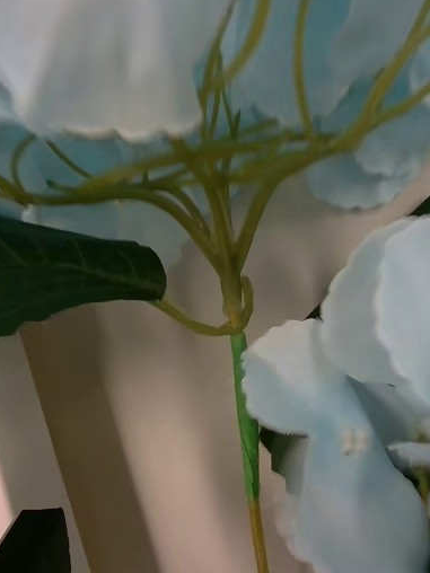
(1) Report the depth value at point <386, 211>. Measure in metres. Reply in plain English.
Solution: The camera depth at point <386, 211> is 0.133 m.
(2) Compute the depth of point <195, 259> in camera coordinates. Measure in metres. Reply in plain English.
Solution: Point <195, 259> has a depth from the camera of 0.152 m.
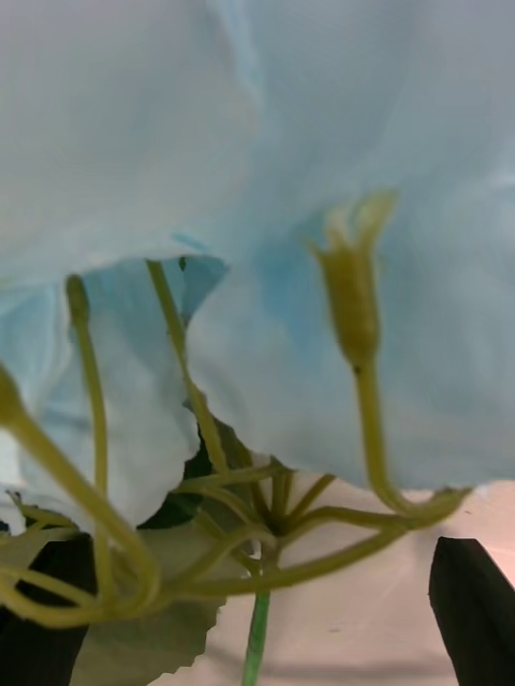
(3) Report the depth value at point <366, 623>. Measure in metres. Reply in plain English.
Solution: The camera depth at point <366, 623> is 0.116 m.
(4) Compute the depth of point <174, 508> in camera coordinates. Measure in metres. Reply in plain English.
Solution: Point <174, 508> has a depth from the camera of 0.102 m.
